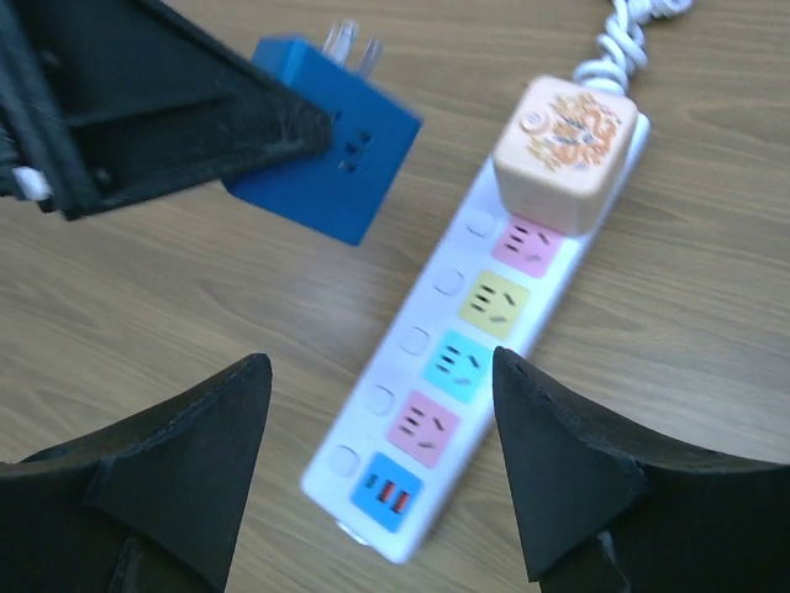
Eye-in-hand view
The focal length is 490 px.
Input: After trading the spots of the peach adapter seen at <570, 137> and the power strip seen at <432, 372>, which way would the power strip seen at <432, 372> have moved in the picture, left or right? Return JSON.
Output: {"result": "right"}
Input: With x counting up from the image's left edge, would assigning the peach adapter seen at <570, 137>'s x to the power strip seen at <432, 372> by mistake give an x that is too large or too small? Return JSON.
Output: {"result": "too large"}
